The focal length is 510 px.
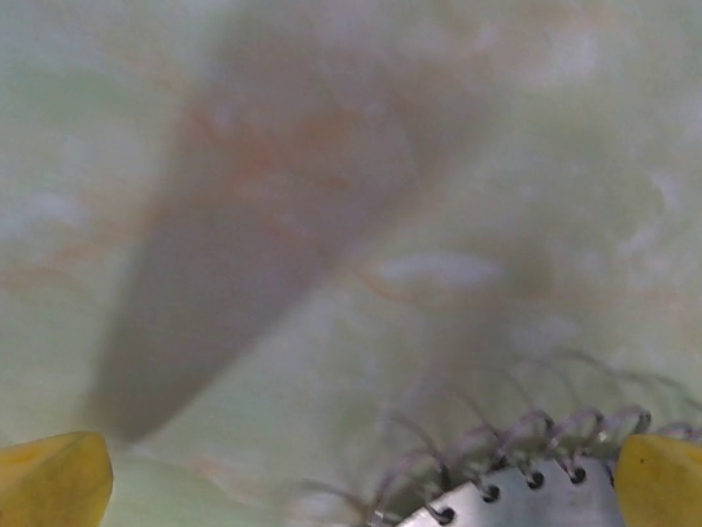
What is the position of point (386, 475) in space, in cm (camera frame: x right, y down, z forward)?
(0.8, 4.7, 11.1)

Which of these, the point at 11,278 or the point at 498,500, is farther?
the point at 498,500

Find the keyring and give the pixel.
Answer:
[524, 522]

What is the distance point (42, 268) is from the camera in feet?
0.310

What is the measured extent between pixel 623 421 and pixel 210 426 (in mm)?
100

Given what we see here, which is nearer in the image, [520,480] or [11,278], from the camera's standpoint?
[11,278]

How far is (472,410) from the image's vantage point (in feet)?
0.381

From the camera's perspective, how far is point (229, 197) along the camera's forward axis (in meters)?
0.103

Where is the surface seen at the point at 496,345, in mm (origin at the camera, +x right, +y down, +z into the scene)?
(34, 19, 118)

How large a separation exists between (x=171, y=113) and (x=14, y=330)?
0.050 m

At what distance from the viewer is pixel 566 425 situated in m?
0.122

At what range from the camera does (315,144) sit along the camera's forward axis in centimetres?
10.7

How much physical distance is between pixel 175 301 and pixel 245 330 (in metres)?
0.015

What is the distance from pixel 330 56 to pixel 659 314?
0.339ft

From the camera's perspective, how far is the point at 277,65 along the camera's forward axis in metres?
0.105

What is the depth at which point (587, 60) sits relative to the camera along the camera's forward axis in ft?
0.404

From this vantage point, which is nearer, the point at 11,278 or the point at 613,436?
the point at 11,278

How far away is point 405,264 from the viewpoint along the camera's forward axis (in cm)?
11.2
